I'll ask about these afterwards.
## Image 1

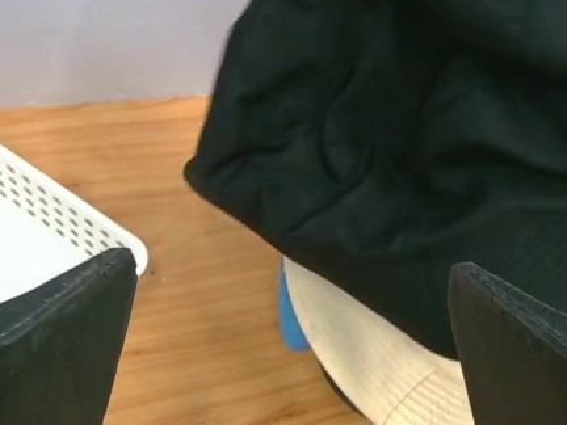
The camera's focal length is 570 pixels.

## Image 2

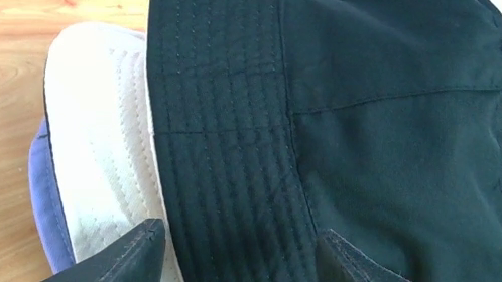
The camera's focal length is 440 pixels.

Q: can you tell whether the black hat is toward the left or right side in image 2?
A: Right.
